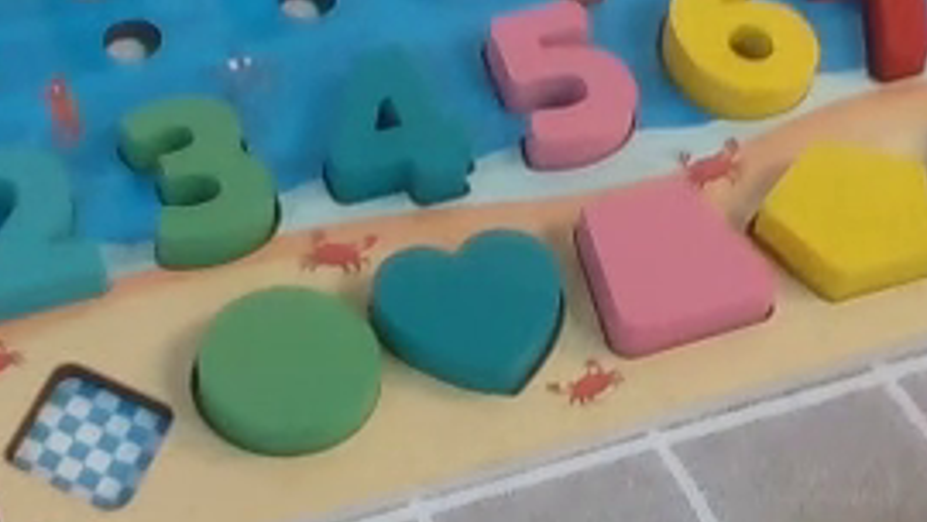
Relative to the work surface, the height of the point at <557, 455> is 0.0 centimetres.
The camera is 30.8 centimetres above the work surface.
